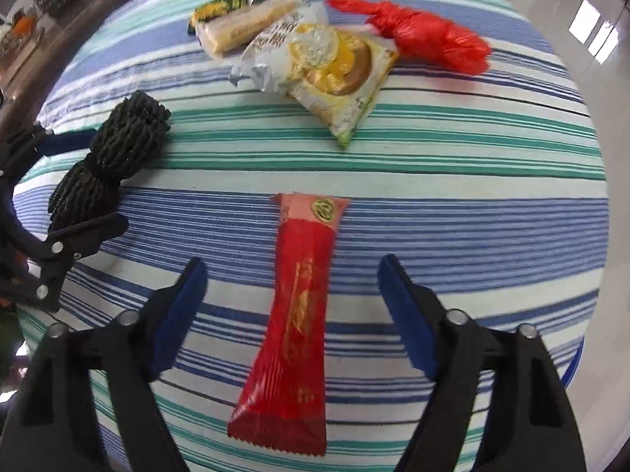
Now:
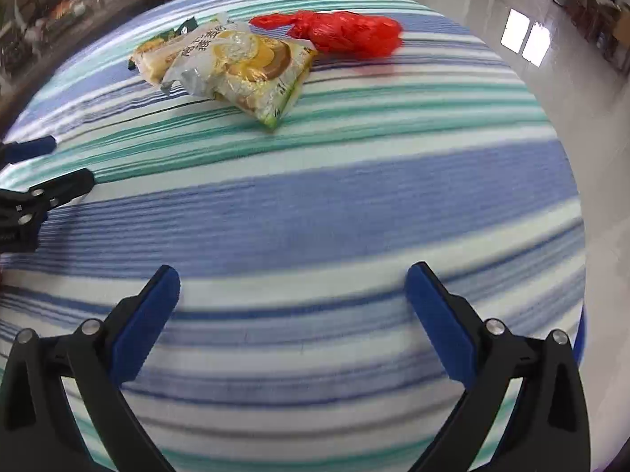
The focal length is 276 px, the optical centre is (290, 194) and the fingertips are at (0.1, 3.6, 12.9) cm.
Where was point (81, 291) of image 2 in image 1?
[139, 277]
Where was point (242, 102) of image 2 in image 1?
[317, 113]
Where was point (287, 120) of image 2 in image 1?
[360, 135]
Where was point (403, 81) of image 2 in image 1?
[479, 105]
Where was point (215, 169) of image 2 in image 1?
[281, 177]
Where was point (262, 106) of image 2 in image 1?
[338, 122]
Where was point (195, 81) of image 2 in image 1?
[267, 79]
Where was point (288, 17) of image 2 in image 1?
[370, 6]
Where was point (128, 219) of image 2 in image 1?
[189, 214]
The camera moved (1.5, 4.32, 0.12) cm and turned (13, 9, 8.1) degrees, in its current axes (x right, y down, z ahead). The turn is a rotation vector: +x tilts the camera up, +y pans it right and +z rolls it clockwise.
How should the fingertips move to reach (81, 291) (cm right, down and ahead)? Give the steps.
Match in image 1: (139, 277)
Lens distortion: noticeable, but triangulation still works here
Without the rotation = (139, 277) rotated by (-13, -9, -8.1) degrees = (75, 397)
Disparity in y = 397 - 291 = 106 px
Pixels from centre = 397 - 194 = 203 px
Depth = (focal length · move down - pixels from centre · move ahead) / disparity = (276 · 4.32 - 203 · 0.12) / 106 = (1192.32 - 24.36) / 106 = 1167.96 / 106 = 11.0 cm
Right of the camera ≈ -11.2 cm
Down from the camera ≈ 5.3 cm
From the fingertips = (right, down, depth) - fingertips = (-11.2, 5.3, 11.0) - (0.1, 3.6, 12.9) = (-11.3, 1.7, -1.9) cm
Between the fingers? no
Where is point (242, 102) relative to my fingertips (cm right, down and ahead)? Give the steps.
Match in image 1: (317, 113)
Lens distortion: small
Without the rotation = (317, 113) rotated by (-13, -9, -8.1) degrees = (266, 178)
Disparity in y = 178 - 102 = 76 px
Pixels from centre = 178 - 194 = -16 px
Depth = (focal length · move down - pixels from centre · move ahead) / disparity = (276 · 4.32 - (-16) · 0.12) / 76 = (1192.32 - (-1.92)) / 76 = 1194.24 / 76 = 15.7 cm
Right of the camera ≈ -2.9 cm
Down from the camera ≈ -5.5 cm
From the fingertips = (right, down, depth) - fingertips = (-2.9, -5.5, 15.7) - (0.1, 3.6, 12.9) = (-3.0, -9.1, 2.8) cm
Between the fingers? no
